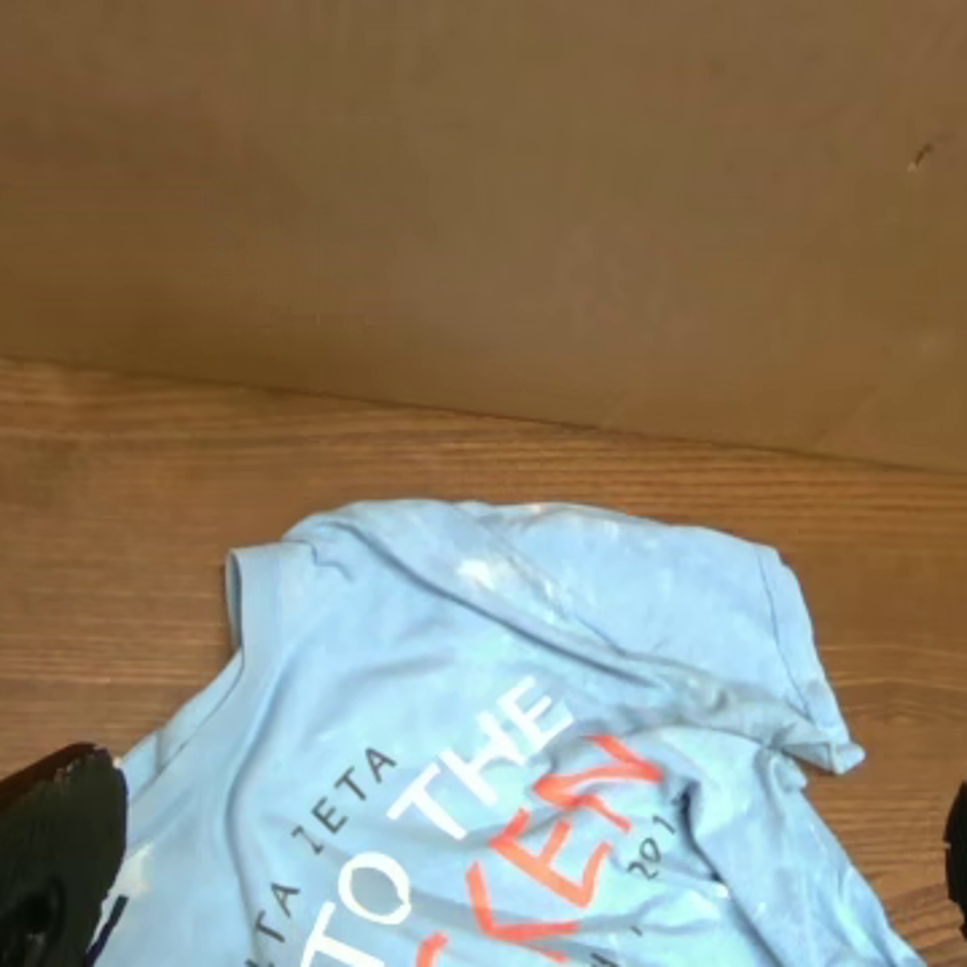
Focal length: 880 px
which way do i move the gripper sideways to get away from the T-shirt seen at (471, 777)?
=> Right.
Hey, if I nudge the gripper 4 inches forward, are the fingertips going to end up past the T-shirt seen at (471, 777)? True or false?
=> False.
